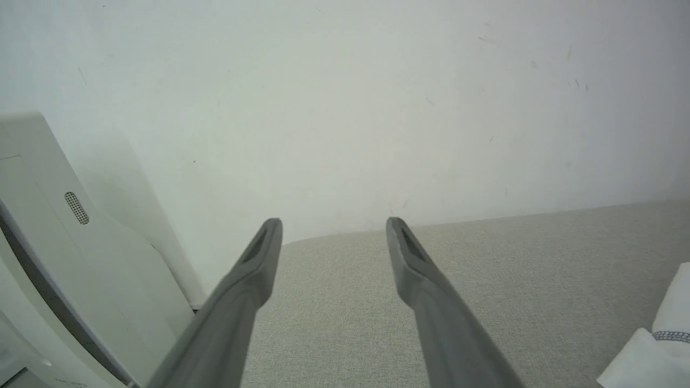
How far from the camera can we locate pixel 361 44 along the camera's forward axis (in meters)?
0.520

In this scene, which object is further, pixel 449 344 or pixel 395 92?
pixel 395 92

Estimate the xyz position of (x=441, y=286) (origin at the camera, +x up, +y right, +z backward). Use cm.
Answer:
(-2.7, 3.2, -8.6)

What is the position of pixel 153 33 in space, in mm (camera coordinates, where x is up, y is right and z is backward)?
(397, -442, -582)

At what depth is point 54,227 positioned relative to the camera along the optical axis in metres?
0.528

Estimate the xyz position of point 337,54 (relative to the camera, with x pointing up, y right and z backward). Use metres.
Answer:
(0.311, -0.015, -0.536)

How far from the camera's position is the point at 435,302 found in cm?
8.4

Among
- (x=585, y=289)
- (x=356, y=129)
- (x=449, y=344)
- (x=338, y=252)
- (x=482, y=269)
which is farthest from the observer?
(x=356, y=129)

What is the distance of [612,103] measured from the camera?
0.488 meters

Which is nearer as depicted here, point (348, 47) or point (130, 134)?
point (348, 47)

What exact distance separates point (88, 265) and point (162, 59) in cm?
51.9

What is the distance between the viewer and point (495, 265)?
0.330 m

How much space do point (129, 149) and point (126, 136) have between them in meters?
0.034

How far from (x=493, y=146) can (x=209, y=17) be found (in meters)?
0.675

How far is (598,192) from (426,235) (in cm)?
45.4

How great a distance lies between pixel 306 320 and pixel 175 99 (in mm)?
635

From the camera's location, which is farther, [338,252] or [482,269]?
[338,252]

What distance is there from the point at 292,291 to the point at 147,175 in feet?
2.091

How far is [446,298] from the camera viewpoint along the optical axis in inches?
3.24

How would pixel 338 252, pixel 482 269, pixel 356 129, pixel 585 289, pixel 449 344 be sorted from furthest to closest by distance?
1. pixel 356 129
2. pixel 338 252
3. pixel 482 269
4. pixel 585 289
5. pixel 449 344

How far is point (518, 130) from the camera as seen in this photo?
0.546 m

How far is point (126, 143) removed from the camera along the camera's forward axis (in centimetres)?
71.2

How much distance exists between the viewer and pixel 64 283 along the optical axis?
1.741ft
